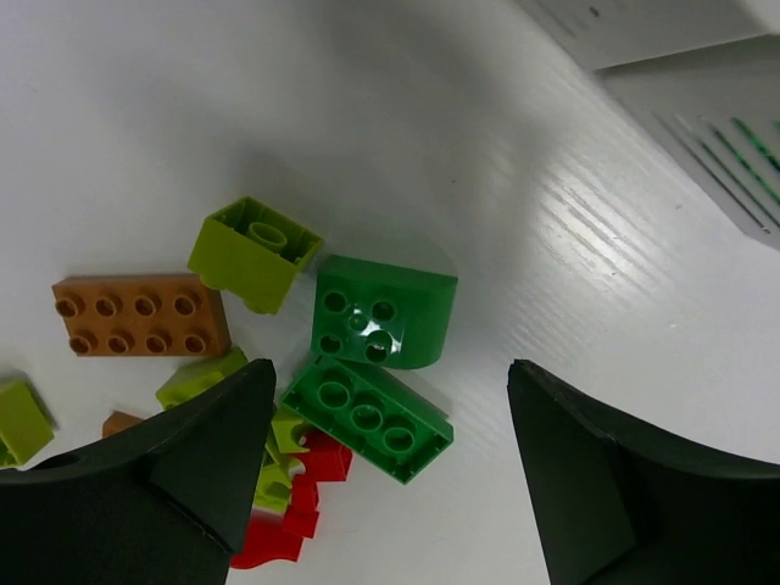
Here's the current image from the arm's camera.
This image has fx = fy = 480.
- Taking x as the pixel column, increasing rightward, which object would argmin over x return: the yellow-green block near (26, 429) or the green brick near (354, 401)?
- the yellow-green block
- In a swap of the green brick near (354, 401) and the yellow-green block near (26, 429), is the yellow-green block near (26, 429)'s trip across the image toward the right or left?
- right
